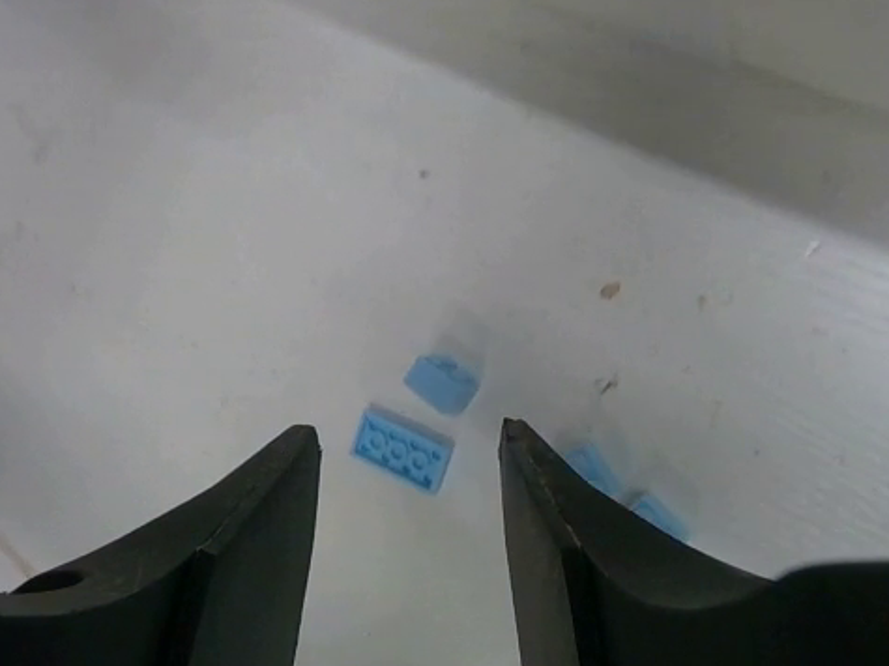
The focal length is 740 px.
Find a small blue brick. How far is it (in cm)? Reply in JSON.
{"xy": [399, 446], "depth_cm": 23.0}
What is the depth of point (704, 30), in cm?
19.5
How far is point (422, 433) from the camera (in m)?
0.230
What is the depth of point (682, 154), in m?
0.199
